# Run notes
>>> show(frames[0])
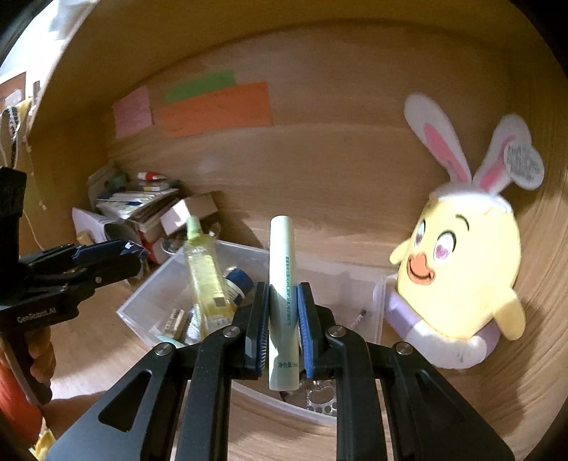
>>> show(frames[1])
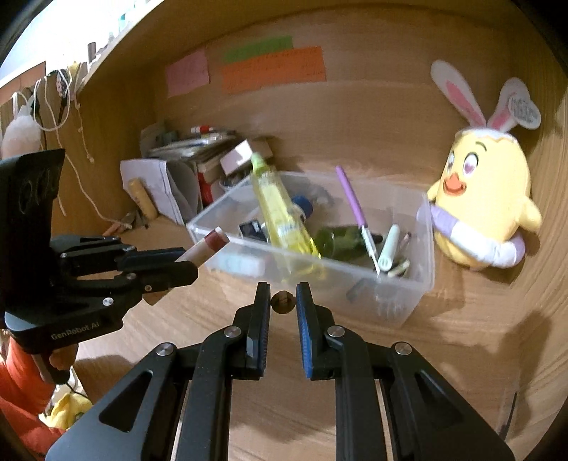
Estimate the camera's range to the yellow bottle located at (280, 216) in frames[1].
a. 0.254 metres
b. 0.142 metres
a. 0.254 metres
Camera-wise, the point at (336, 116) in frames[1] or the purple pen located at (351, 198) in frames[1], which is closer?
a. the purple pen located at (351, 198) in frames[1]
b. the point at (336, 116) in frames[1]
a. the purple pen located at (351, 198) in frames[1]
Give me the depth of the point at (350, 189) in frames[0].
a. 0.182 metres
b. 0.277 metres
b. 0.277 metres
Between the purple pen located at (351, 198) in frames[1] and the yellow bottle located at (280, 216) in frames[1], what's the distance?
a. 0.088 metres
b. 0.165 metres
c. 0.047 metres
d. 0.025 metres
a. 0.088 metres
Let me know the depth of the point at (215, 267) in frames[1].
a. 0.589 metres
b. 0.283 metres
b. 0.283 metres
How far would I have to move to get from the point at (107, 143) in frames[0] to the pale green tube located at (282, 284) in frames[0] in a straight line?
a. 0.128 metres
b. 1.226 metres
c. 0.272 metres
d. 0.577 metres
d. 0.577 metres
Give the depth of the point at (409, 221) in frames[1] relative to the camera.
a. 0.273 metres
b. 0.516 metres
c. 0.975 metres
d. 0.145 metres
a. 0.273 metres
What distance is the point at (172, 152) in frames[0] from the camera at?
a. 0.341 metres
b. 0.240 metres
a. 0.341 metres
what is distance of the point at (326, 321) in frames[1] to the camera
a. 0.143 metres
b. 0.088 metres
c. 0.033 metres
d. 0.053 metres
b. 0.088 metres
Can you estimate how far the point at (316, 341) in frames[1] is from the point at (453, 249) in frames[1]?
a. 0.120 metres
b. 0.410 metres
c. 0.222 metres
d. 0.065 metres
c. 0.222 metres
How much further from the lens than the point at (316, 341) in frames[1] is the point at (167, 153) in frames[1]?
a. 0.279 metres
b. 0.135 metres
a. 0.279 metres
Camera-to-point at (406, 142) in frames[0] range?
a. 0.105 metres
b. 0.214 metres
b. 0.214 metres
